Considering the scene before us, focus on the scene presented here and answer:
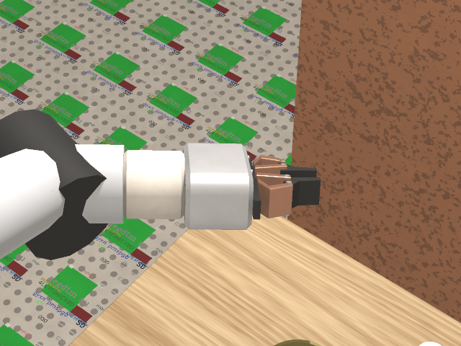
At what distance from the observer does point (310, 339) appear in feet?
3.668

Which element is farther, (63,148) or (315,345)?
(315,345)

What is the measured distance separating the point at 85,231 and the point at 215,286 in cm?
28.9

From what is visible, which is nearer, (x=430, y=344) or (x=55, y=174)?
(x=55, y=174)

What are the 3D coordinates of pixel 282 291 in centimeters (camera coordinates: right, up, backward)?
(5.7, -13.2, -115.9)

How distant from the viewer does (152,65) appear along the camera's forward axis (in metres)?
2.782

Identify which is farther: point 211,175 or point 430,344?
point 430,344

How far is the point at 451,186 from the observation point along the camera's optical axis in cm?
123.0

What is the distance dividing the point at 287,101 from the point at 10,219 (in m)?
1.985

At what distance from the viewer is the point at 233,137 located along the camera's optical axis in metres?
2.611

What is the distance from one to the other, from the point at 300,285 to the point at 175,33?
5.883 ft

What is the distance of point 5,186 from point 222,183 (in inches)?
7.64

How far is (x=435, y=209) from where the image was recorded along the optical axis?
4.184 feet

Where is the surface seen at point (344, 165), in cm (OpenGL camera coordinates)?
(14.6, 1.0, -133.7)

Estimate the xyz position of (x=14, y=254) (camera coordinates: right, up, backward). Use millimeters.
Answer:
(-492, -186, -2370)

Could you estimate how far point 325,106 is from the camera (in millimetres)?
1289

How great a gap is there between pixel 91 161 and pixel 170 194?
0.072m

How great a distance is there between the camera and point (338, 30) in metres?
1.191

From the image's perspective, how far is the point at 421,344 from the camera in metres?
1.005

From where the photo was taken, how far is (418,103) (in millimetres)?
1179

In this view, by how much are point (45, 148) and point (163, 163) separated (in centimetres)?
10.1
